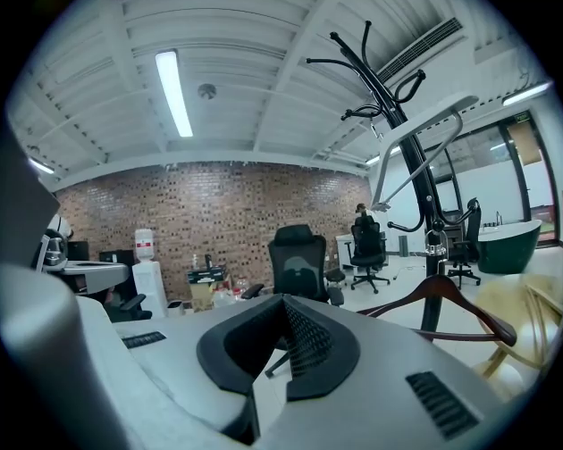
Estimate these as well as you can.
Estimate the distance from the camera to the surface at (395, 202). Answer in centimetres.
=> 479
Do you think the surface at (255, 262) or the surface at (346, 209) is closer to the camera?
=> surface at (255, 262)
Is the surface at (360, 224) or is the surface at (252, 104) the farther one from the camera?
=> surface at (360, 224)
Roughly how far is the surface at (360, 224) from the surface at (346, 209) in the actual scene (centimetres)?
=> 158
Estimate the distance from the camera to the surface at (360, 129). Answer in centimetres.
=> 312
